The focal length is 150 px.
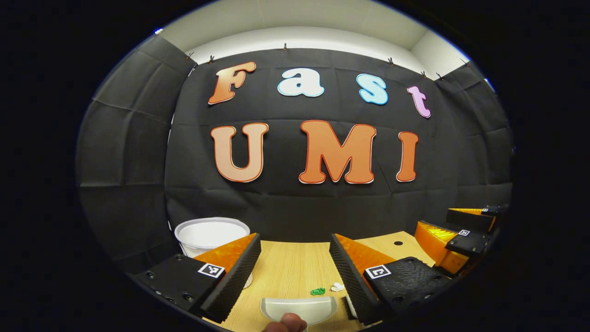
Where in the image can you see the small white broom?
(350,307)

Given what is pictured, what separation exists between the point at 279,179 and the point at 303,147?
0.188 metres

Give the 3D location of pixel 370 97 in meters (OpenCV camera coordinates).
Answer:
(0.421, -0.446, 0.651)

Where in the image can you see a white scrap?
(338, 287)

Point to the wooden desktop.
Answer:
[285,268]

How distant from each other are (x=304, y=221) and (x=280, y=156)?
36.0 cm

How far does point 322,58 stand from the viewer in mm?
674

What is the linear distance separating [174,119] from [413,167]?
4.735 ft

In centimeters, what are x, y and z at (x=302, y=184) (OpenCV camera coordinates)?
(3.6, 7.8, 63.7)

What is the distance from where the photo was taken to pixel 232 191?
650mm

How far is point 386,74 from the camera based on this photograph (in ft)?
2.120

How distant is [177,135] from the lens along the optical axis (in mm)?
641

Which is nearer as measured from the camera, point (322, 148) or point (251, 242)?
point (251, 242)

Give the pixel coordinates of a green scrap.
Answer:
(317, 291)

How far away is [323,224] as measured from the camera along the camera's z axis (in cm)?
65.4

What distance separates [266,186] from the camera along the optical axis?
0.646 metres

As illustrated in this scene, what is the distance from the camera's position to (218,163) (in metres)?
0.648

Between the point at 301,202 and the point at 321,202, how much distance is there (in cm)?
9.2

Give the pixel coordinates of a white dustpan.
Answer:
(298,309)

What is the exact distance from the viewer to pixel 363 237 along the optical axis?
0.655m

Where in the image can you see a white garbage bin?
[212,233]

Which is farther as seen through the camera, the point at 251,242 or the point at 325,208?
the point at 325,208

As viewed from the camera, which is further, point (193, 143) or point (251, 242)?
point (193, 143)
